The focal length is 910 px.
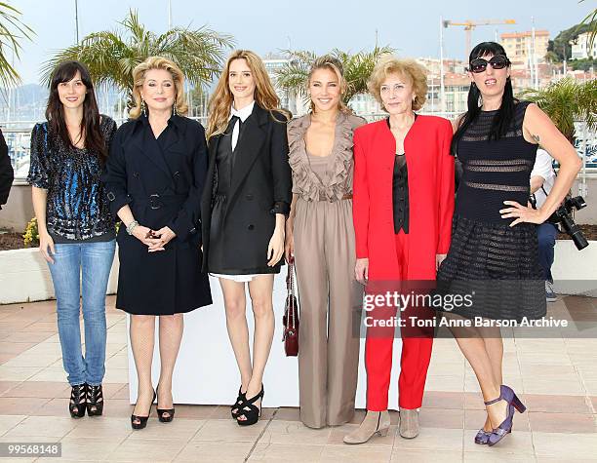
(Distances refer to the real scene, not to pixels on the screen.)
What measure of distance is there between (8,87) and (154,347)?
3367mm

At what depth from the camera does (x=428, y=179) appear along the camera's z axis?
4.06 m

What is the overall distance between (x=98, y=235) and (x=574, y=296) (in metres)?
5.00

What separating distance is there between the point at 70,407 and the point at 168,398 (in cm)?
53

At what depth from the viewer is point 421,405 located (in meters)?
4.71

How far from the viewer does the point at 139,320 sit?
4531 mm

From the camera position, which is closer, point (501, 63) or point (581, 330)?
point (501, 63)

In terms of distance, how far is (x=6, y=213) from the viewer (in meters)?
10.7

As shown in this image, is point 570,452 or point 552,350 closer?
point 570,452

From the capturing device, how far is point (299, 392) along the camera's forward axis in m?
4.50

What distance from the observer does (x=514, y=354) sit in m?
6.09

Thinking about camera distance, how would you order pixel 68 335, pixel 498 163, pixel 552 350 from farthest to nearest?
pixel 552 350 → pixel 68 335 → pixel 498 163

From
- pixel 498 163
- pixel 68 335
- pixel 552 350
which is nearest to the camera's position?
pixel 498 163

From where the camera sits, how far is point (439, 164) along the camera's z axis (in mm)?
4086

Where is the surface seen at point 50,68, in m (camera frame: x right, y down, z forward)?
(-2.99, -1.96, 10.95)

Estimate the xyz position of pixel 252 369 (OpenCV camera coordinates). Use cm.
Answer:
(-24, 71, 464)

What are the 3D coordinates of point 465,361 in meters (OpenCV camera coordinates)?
(1.08, 0.84, 5.87)

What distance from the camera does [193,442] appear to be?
4316mm

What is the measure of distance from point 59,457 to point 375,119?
7.83m

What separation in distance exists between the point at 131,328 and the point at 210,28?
27.2 ft

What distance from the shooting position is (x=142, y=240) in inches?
171

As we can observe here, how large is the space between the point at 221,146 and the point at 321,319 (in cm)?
96
